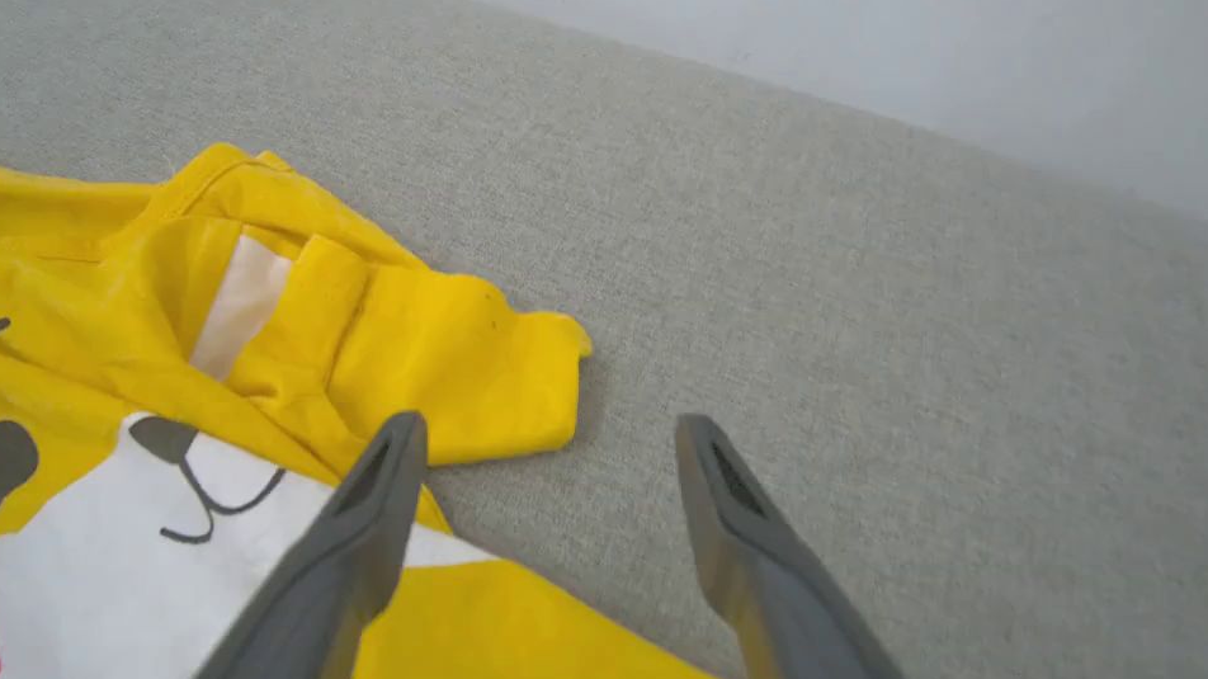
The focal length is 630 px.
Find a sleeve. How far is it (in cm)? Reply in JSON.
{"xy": [405, 336], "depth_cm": 20.7}
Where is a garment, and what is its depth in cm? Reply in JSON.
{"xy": [78, 372], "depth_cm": 18.7}
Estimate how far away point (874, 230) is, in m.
0.26
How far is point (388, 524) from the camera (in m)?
0.09
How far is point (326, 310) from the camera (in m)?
0.21
